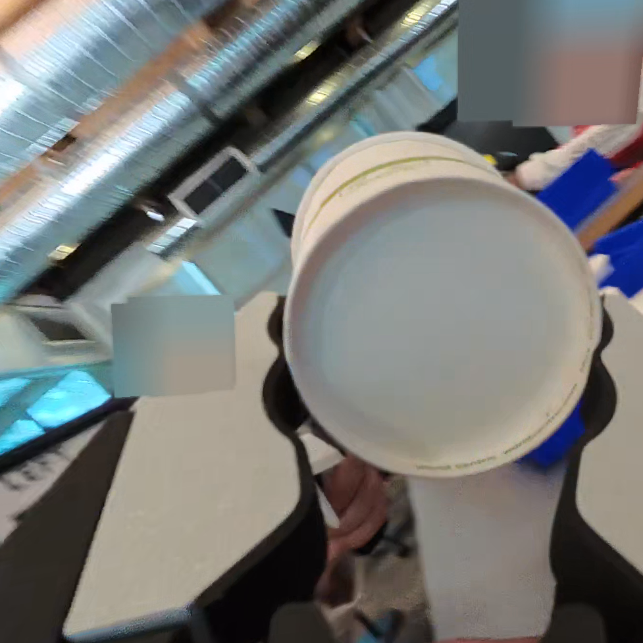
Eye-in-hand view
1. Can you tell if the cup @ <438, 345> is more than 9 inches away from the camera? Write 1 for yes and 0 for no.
0
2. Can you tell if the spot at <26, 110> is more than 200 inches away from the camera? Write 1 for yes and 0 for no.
0
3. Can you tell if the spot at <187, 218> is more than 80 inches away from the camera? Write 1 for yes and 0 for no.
1
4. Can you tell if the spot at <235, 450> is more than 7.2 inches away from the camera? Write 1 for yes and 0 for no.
0
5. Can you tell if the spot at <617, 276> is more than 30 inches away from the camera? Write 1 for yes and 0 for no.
0
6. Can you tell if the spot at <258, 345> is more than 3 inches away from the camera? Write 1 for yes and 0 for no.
1
